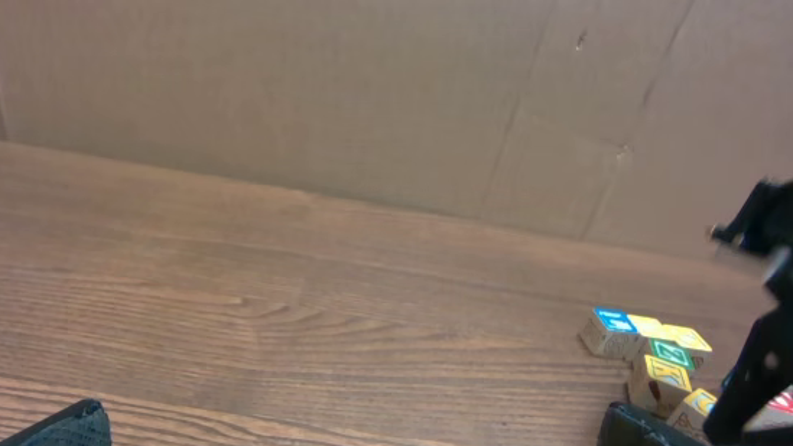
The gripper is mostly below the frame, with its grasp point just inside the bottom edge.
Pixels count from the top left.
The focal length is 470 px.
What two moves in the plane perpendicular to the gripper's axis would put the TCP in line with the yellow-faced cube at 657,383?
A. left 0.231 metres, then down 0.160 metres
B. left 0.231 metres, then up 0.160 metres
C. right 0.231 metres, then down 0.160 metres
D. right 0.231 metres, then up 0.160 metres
C
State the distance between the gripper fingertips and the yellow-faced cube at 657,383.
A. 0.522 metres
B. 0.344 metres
B
